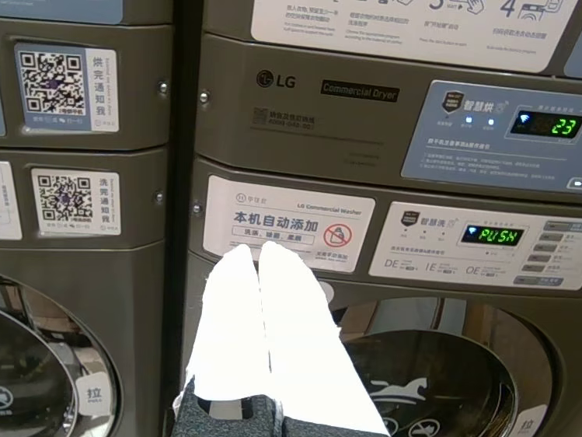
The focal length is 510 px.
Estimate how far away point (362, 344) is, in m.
0.72
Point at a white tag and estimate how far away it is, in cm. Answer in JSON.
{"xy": [315, 222], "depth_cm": 58.7}
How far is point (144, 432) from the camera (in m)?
0.90
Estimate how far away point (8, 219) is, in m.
0.60
